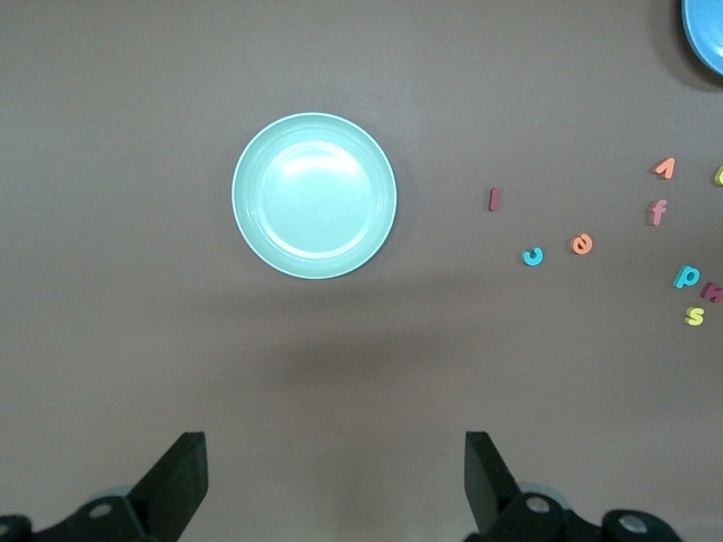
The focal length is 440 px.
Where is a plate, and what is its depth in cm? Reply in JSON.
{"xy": [312, 186], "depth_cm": 54.2}
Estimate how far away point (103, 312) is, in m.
0.567
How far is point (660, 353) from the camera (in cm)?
60.6
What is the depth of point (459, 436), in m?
0.618
